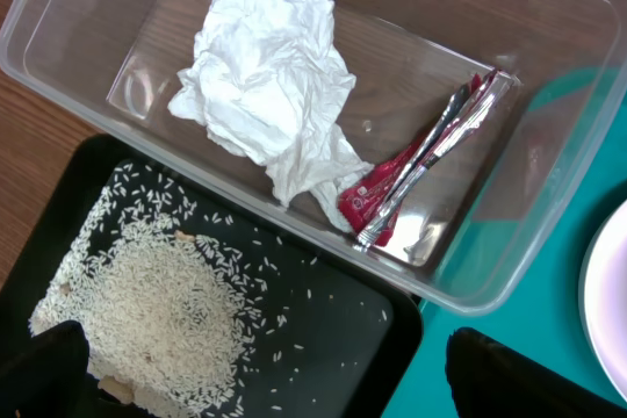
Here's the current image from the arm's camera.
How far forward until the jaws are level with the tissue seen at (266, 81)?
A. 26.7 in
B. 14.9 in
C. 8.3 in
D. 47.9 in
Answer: C.
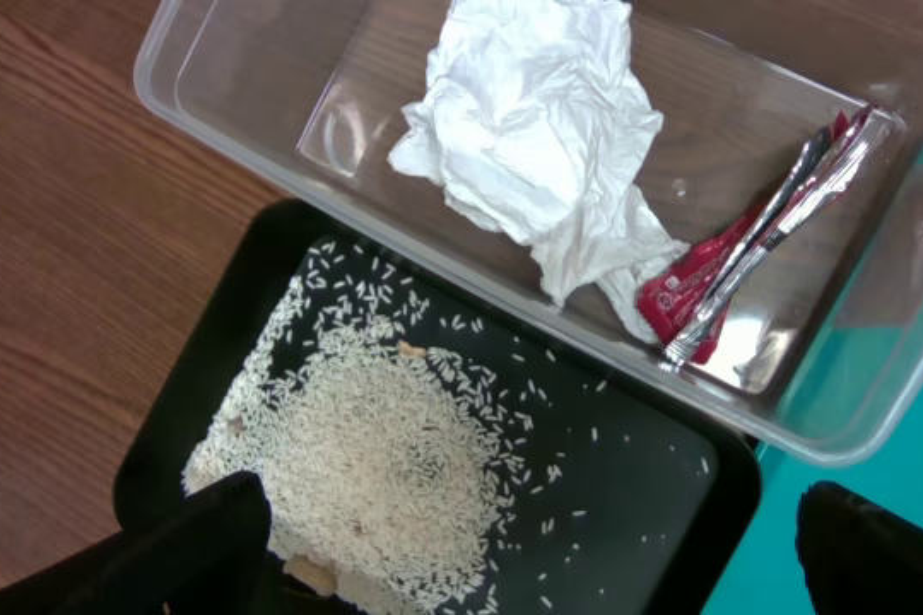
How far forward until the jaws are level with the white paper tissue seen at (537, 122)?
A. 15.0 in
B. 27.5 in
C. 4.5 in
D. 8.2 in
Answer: D.
